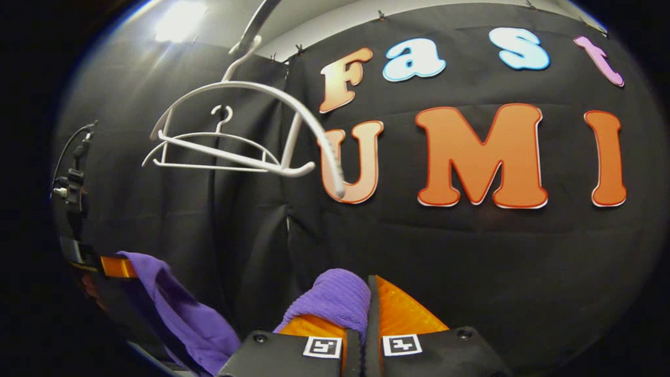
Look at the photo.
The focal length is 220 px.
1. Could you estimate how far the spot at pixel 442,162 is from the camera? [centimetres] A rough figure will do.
55 cm
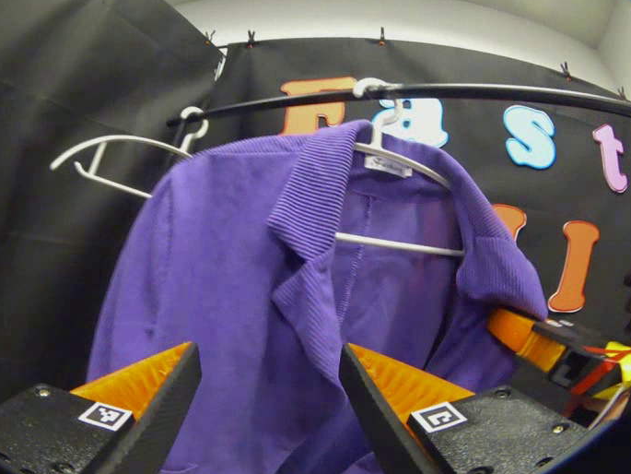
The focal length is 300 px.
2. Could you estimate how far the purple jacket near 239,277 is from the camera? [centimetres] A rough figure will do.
24 cm
